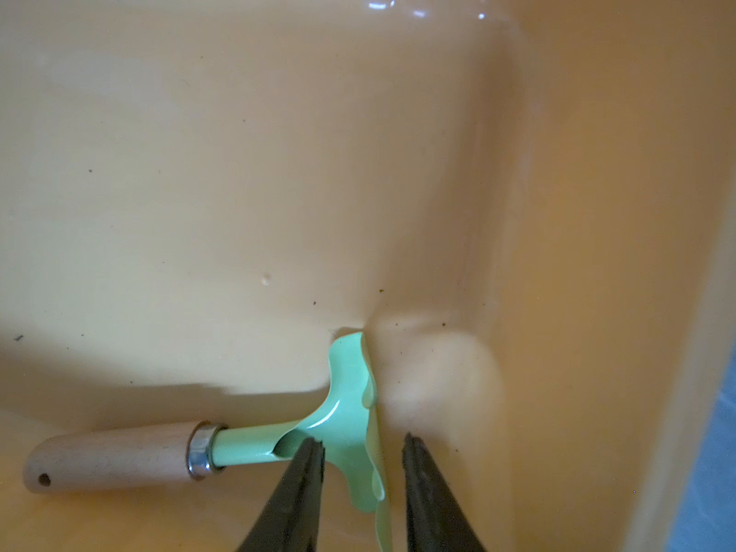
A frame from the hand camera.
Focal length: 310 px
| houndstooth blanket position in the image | not visible |
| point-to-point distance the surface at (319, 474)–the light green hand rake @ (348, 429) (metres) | 0.03 |
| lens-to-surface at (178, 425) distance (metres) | 0.13 |
